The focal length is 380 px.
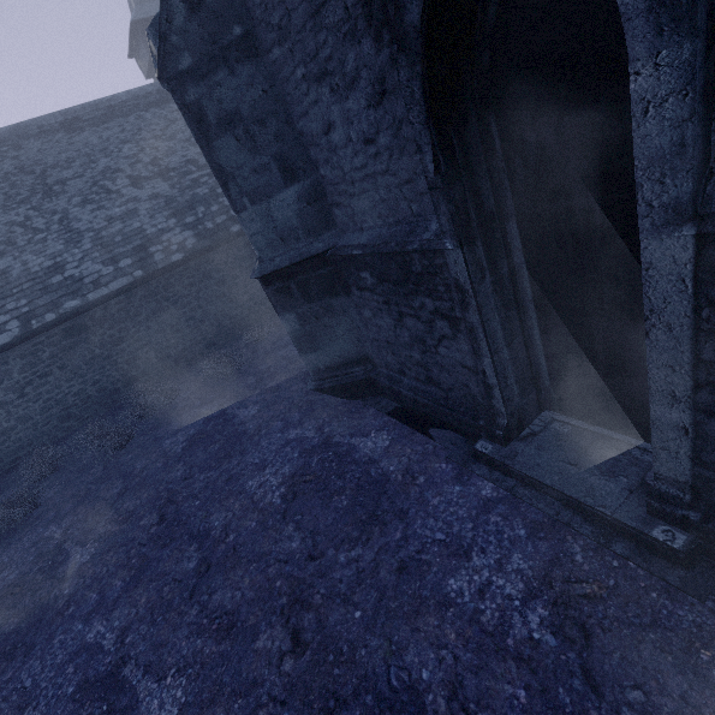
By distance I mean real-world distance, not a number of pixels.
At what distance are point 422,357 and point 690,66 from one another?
3.33 m

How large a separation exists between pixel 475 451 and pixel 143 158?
50.0 ft

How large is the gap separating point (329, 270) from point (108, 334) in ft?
29.0

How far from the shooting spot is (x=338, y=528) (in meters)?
4.27

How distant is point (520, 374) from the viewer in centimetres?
395

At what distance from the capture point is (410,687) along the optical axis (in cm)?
278

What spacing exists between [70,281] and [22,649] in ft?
30.7

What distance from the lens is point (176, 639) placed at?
3.86 m

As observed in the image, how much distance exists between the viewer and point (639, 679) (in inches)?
93.6

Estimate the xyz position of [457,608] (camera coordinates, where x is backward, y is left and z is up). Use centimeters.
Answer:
(-311, -80, -203)

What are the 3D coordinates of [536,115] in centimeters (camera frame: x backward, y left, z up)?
(-272, -125, 170)

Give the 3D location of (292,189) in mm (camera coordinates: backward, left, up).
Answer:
(-4990, 847, 2186)

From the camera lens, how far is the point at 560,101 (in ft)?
8.37

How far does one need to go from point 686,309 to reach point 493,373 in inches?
69.0

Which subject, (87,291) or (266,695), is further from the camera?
(87,291)

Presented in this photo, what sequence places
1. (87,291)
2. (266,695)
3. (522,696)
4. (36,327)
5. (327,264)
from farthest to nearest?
(87,291)
(36,327)
(327,264)
(266,695)
(522,696)

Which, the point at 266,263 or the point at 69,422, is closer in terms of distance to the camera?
the point at 266,263

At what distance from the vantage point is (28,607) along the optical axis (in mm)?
5158

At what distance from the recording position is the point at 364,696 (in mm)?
2841

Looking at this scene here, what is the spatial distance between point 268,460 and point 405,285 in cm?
351

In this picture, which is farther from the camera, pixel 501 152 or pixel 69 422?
pixel 69 422

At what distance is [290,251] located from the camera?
17.7 feet

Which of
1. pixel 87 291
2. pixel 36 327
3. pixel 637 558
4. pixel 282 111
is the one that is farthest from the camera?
pixel 87 291
